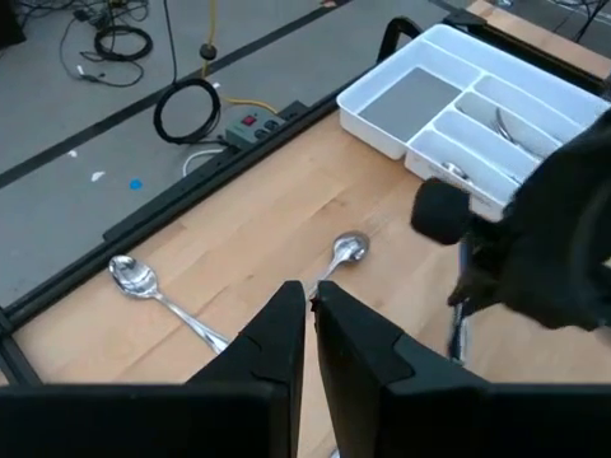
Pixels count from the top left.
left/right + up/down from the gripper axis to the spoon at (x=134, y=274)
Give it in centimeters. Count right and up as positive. (-16.5, -14.6)
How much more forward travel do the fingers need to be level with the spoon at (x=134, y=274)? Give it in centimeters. 32.1
